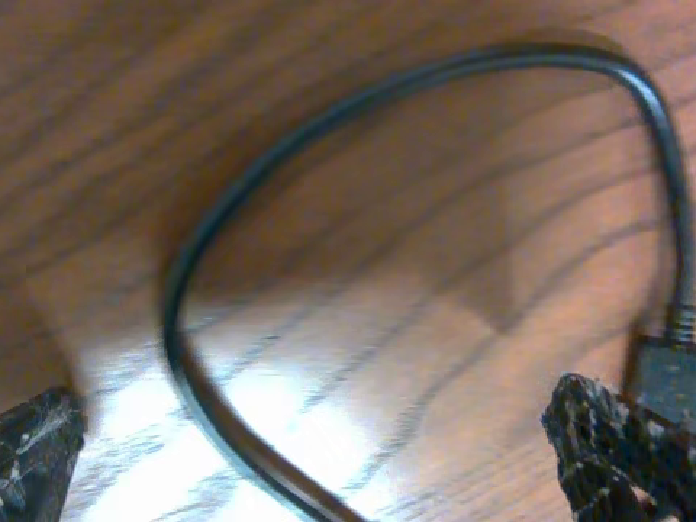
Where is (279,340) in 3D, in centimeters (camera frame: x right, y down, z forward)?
(-1.5, 1.7, 10.2)

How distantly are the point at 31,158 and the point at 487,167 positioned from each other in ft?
0.300

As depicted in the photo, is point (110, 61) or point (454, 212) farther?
point (454, 212)

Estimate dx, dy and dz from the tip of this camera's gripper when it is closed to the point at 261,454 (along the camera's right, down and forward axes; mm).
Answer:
(-10, 10, 13)

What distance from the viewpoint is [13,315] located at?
0.085m

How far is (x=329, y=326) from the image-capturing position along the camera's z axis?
10.5 cm

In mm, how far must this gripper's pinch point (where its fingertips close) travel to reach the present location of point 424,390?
35

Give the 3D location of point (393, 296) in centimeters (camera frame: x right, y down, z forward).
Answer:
(1.0, 0.8, 10.7)

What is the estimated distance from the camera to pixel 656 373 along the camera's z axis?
4.96 inches

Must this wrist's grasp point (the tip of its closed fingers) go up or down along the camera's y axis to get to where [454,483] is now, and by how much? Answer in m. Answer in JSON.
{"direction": "down", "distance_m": 0.023}

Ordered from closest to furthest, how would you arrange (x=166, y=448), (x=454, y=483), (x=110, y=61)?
(x=110, y=61) → (x=166, y=448) → (x=454, y=483)

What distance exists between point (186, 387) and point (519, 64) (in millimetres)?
97

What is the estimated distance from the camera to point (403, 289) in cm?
10.7

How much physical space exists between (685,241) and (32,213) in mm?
147

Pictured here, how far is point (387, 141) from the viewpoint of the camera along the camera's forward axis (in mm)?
97

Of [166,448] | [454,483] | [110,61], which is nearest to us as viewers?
[110,61]

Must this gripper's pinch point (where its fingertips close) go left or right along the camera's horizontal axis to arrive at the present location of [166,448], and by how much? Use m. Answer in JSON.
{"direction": "left", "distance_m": 0.030}

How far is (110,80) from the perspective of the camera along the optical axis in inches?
3.17

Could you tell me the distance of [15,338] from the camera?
8.6cm

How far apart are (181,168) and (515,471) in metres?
0.114

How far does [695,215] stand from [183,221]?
123 mm

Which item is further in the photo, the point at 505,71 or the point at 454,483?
the point at 454,483

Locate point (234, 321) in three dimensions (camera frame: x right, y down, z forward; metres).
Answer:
(-0.024, 0.013, 0.098)

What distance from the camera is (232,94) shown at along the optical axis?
8.7 centimetres

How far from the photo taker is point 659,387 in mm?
126

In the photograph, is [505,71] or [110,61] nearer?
[110,61]

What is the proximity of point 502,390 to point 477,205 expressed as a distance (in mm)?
48
